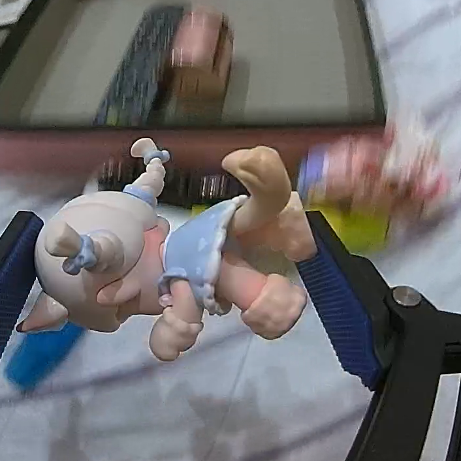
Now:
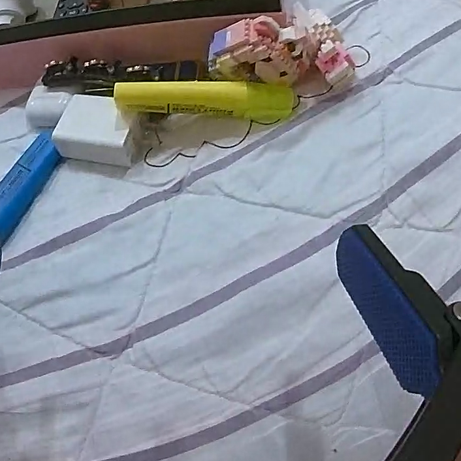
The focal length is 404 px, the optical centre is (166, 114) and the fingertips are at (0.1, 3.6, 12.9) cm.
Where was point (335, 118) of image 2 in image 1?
[426, 251]
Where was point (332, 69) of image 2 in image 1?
[431, 200]
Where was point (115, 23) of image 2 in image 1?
[192, 125]
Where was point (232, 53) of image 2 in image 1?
[329, 181]
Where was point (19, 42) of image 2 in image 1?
[71, 135]
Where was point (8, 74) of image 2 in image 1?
[57, 161]
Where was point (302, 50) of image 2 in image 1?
[404, 182]
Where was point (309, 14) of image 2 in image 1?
[410, 131]
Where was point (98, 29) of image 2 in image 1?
[170, 132]
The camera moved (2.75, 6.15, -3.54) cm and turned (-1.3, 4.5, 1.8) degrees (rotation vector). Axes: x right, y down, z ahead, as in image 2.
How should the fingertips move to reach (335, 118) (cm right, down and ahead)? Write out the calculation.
Match in image 1: (426, 251)
Lens distortion: too large to triangulate
Estimated depth ≈ 21.9 cm
Right of the camera ≈ 9.8 cm
Down from the camera ≈ 0.3 cm
From the fingertips = (right, down, depth) - fingertips = (9.8, 0.3, 21.9) - (0.1, 3.6, 12.9) = (9.7, -3.3, 9.0) cm
Between the fingers? no
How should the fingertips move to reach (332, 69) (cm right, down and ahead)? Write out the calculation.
Match in image 1: (431, 200)
Lens distortion: too large to triangulate
Estimated depth ≈ 21.8 cm
Right of the camera ≈ 9.6 cm
Down from the camera ≈ -2.6 cm
From the fingertips = (right, down, depth) - fingertips = (9.6, -2.6, 21.8) - (0.1, 3.6, 12.9) = (9.5, -6.2, 8.9) cm
Between the fingers? no
